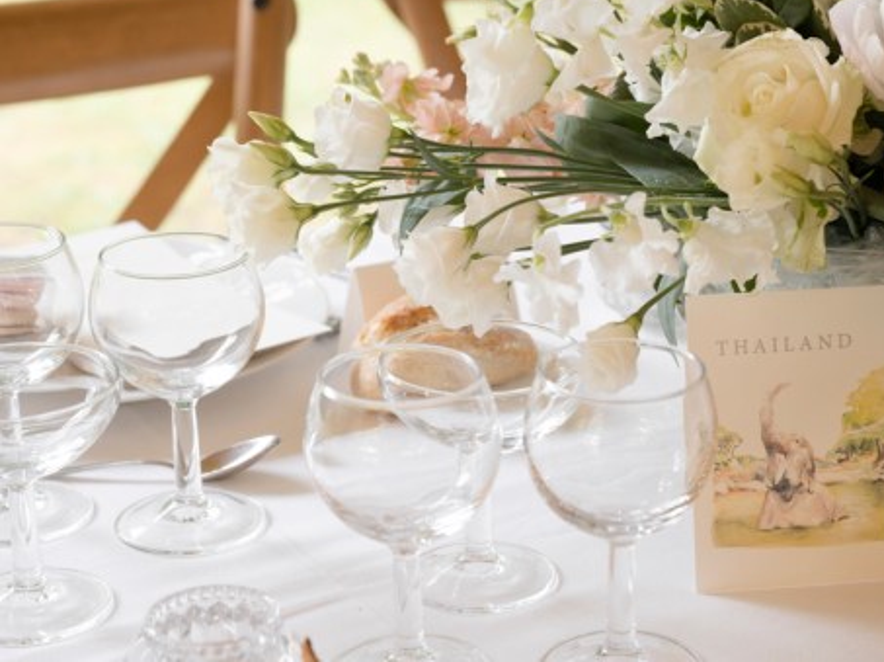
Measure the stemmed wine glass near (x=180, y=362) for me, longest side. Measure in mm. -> 136 millimeters.
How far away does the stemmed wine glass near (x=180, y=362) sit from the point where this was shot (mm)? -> 1163 millimeters.
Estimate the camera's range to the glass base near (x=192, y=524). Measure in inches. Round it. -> 46 inches.
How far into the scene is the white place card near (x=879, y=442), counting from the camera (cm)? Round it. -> 112 centimeters.
